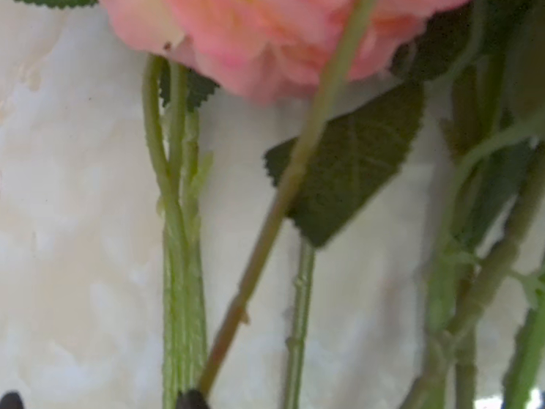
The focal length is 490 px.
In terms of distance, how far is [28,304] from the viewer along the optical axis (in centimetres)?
16.1

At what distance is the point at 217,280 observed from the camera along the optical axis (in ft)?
0.524

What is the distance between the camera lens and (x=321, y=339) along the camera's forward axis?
0.534 feet

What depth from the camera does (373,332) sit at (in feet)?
0.534

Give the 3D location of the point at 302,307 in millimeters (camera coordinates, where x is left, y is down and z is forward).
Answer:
(-6, 28, 161)

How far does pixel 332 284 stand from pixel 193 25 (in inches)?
3.73

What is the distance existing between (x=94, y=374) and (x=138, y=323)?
0.025 meters

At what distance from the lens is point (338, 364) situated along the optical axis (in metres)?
0.164

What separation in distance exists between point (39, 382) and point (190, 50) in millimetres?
132

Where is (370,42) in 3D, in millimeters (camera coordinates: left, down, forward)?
(-15, -26, 90)

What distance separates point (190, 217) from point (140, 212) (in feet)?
0.057

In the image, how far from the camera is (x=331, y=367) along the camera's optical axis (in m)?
0.165

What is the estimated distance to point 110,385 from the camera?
6.54 inches

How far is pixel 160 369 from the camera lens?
0.165 m

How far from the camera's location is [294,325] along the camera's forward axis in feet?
0.531

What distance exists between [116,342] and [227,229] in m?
0.052

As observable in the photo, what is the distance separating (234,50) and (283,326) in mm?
95

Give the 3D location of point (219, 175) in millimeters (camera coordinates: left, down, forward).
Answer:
(17, -8, 154)
